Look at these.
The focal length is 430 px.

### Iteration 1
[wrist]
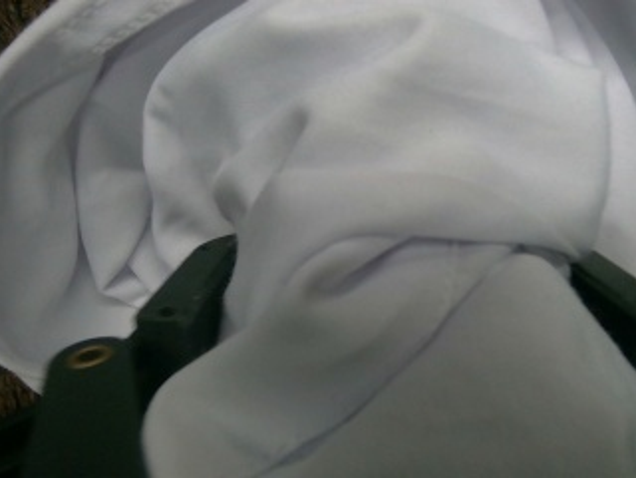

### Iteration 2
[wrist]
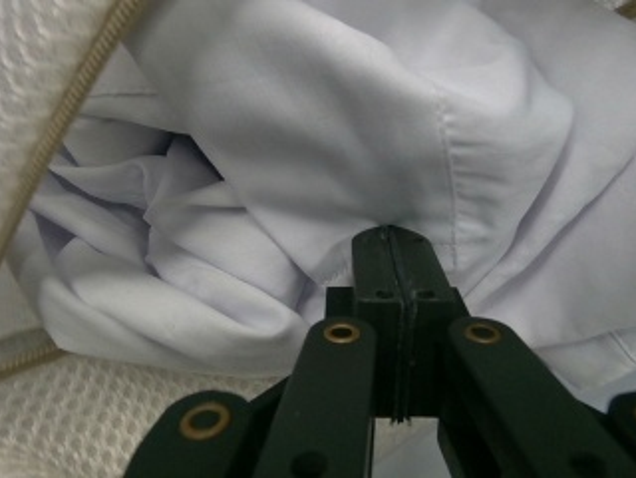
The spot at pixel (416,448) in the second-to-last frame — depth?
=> ~0.055 m
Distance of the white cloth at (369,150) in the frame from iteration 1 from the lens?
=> ~0.077 m
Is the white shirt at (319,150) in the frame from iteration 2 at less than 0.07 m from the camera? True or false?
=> false
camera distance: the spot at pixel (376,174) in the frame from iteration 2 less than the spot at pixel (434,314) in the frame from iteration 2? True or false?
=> false
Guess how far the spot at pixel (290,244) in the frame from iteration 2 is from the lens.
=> ~0.111 m
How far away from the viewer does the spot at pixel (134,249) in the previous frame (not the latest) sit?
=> ~0.119 m
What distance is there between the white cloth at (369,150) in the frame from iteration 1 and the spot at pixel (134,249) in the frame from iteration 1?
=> ~0.074 m
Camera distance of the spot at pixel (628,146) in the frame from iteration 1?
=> ~0.106 m
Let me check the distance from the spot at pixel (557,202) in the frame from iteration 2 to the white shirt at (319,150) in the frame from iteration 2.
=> ~0.060 m
